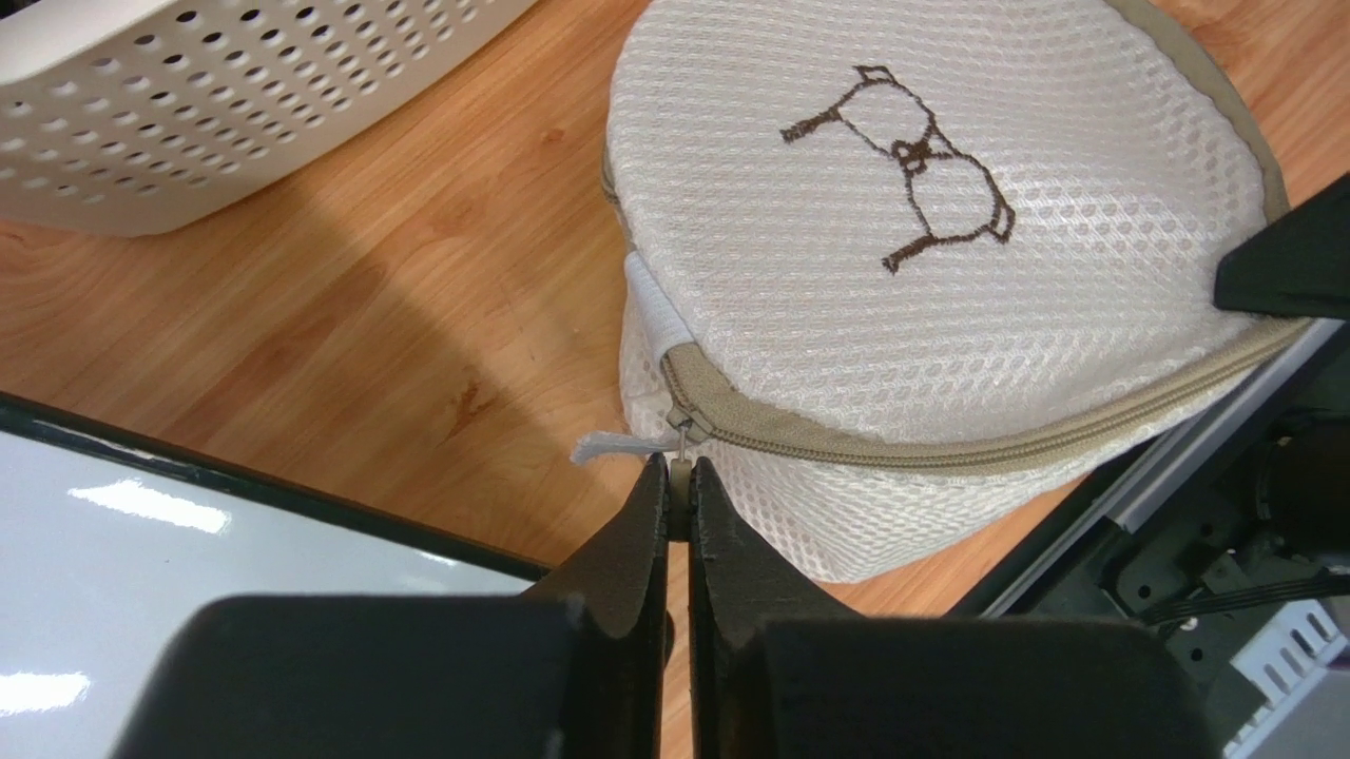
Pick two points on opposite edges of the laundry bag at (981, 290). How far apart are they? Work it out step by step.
Real size ≈ 13.6 cm
Edges: (630, 290), (1211, 290)
Size in pixels = 1211 - 630 = 581 px
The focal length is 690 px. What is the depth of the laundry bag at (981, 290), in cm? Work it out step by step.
Depth = focal length · real size / size in pixels = 690 · 13.6 / 581 = 16.2 cm
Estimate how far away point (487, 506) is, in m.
0.273
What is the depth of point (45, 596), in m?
0.135
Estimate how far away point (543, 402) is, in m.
0.274
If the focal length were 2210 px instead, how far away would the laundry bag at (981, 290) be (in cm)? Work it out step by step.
Depth = focal length · real size / size in pixels = 2210 · 13.6 / 581 = 51.7 cm
